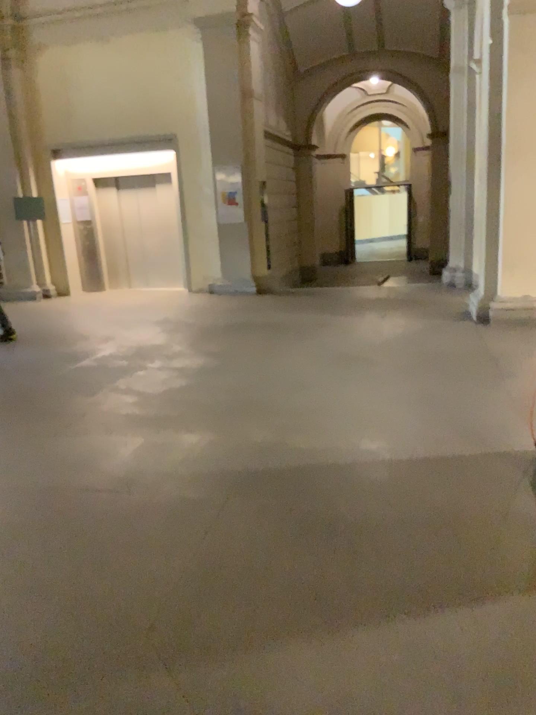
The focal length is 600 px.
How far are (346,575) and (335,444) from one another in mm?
1335

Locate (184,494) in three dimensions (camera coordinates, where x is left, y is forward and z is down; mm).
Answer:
(431, 3117, 755)

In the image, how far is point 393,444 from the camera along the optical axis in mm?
3596

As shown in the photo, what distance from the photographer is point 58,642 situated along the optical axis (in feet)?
6.80

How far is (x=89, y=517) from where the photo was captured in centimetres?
294

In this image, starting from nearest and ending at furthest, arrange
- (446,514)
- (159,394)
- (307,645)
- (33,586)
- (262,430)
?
1. (307,645)
2. (33,586)
3. (446,514)
4. (262,430)
5. (159,394)

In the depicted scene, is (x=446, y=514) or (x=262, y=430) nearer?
(x=446, y=514)

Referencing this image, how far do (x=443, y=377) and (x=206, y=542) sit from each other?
2.76 m

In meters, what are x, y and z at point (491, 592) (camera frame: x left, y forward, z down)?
(-0.83, 2.20, 0.89)

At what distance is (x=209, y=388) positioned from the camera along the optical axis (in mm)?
4855

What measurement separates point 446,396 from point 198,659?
2.91 meters

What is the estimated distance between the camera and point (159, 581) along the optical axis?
2.39 meters

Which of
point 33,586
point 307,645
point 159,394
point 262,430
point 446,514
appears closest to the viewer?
point 307,645

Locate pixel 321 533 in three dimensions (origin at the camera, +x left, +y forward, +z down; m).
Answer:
(-0.24, 2.66, 0.82)

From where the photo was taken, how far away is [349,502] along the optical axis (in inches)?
115

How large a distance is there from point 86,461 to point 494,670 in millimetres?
2530

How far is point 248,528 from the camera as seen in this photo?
2750mm

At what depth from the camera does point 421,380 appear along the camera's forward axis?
186 inches

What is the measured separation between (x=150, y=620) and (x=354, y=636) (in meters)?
0.73

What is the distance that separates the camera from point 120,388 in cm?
498

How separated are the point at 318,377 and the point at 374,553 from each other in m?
2.55
